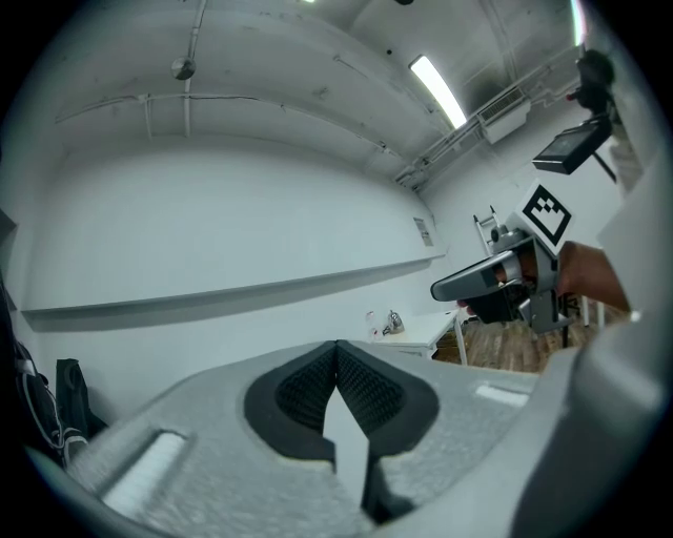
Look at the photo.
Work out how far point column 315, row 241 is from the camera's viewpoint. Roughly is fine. 1.4 metres
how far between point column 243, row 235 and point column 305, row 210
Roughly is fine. 0.6 metres
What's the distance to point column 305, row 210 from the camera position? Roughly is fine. 1.4 metres
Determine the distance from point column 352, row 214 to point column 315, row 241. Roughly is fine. 0.6 metres
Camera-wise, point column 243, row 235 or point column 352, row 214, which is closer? point column 243, row 235
